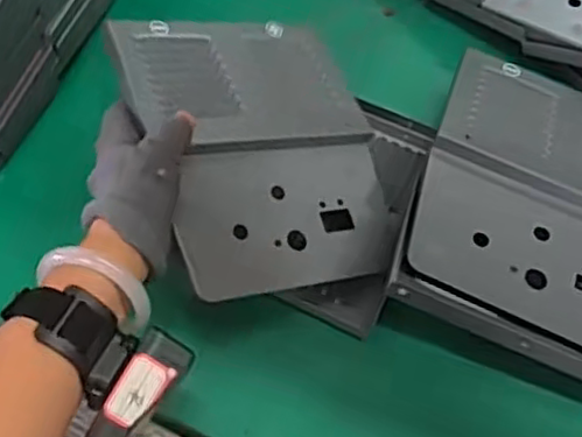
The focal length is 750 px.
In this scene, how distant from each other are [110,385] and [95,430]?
26 millimetres

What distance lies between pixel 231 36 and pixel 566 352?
0.32 meters

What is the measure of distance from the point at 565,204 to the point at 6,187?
0.41 m

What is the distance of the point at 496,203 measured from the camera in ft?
1.73

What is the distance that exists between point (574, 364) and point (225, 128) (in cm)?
26.8

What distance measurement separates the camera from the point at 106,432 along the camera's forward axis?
415 mm

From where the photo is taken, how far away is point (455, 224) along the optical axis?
51.5 cm

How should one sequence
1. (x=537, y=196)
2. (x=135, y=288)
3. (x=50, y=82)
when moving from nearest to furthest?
(x=135, y=288)
(x=537, y=196)
(x=50, y=82)

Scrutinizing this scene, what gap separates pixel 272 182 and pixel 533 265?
0.592ft

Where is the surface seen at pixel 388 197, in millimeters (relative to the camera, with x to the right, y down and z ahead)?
(73, -17, 577)

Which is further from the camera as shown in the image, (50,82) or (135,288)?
(50,82)

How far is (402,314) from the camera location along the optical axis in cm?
52.2

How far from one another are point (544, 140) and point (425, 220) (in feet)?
0.41

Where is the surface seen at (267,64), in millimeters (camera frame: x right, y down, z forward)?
(-18, -115, 555)

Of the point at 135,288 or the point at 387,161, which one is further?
the point at 387,161

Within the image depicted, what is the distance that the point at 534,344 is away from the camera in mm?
490

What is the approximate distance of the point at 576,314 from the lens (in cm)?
50.9

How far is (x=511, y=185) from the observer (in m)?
0.53

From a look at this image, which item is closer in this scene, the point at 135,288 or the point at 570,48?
the point at 135,288

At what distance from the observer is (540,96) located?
1.965 feet

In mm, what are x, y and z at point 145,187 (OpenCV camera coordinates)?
(-86, -19, 437)

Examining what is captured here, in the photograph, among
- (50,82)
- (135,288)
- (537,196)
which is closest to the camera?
(135,288)

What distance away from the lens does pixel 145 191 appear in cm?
43.7
